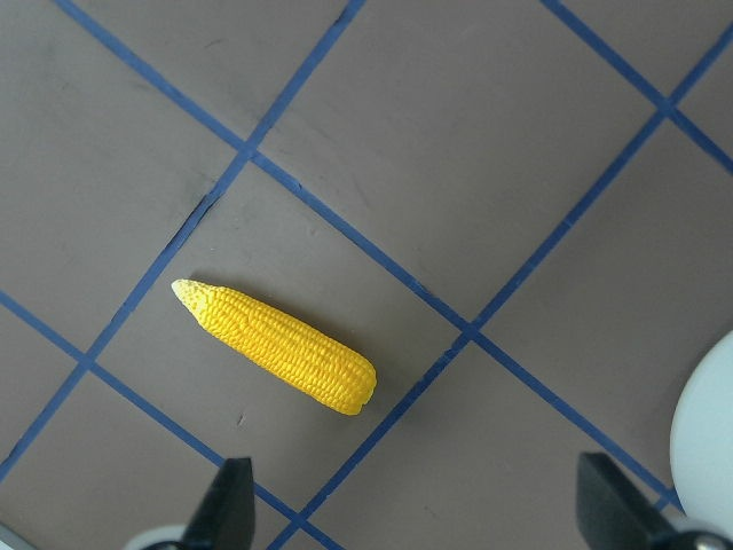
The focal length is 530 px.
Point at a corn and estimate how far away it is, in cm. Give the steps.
Position in the image: (289, 348)
Opposite edges: (172, 283), (370, 395)
Apparent span = sqrt((370 - 172)**2 + (395 - 283)**2) = 227 px
Real span ~ 18.5 cm
Distance = focal length * real span / apparent span = 530 * 18.5 / 227 = 43.2 cm
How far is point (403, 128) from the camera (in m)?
0.428
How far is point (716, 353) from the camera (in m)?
0.424
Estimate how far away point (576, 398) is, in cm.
46.5
